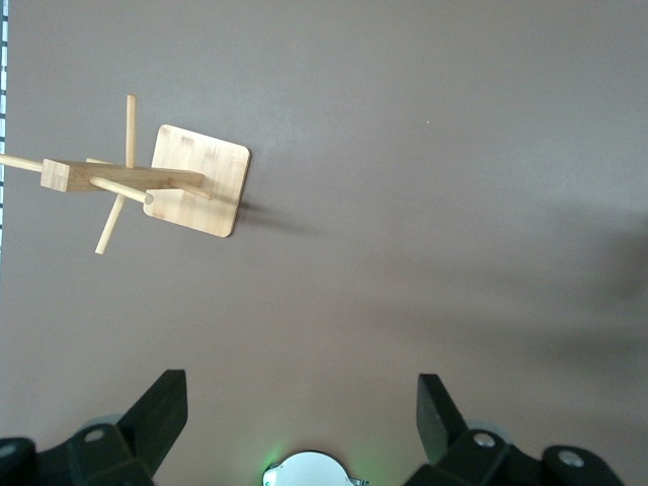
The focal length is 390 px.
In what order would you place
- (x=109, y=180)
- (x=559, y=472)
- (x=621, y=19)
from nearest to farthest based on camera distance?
(x=559, y=472) < (x=109, y=180) < (x=621, y=19)

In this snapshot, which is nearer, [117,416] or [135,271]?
[135,271]

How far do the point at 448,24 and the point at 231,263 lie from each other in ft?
1.763

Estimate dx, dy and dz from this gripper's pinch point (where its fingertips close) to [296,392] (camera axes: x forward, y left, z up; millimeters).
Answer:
(572, 48, -210)

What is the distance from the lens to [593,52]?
61.6 centimetres

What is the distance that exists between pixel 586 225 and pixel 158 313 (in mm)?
773

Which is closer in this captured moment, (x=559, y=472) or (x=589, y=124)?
(x=559, y=472)

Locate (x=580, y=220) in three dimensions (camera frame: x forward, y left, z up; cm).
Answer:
(65.7, -42.8, 4.6)

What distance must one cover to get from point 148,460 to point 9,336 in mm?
850

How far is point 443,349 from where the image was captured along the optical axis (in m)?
0.706

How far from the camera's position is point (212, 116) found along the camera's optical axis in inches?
26.25

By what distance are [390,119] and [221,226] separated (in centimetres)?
34.0

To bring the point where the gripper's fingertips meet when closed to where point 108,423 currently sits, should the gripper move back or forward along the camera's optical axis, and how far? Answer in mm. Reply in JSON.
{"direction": "back", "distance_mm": 55}

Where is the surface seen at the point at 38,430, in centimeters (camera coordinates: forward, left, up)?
(78.2, 57.9, -36.9)

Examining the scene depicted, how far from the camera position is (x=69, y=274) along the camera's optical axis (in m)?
0.727

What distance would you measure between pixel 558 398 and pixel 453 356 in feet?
0.681

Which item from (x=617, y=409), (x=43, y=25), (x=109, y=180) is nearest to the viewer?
(x=109, y=180)

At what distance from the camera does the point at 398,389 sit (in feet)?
2.371

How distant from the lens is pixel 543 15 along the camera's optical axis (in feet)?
2.007

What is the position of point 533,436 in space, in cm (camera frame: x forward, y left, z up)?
(72.1, -38.2, -35.2)

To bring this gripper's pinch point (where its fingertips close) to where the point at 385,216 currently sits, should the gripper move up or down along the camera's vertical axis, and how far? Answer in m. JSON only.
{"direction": "up", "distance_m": 0.116}

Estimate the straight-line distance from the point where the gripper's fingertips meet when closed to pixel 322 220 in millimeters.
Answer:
530

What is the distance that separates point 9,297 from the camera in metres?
0.741

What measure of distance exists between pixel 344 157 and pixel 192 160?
26.0 cm

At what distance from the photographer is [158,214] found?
68.9 cm

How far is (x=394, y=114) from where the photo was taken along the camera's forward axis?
649 millimetres
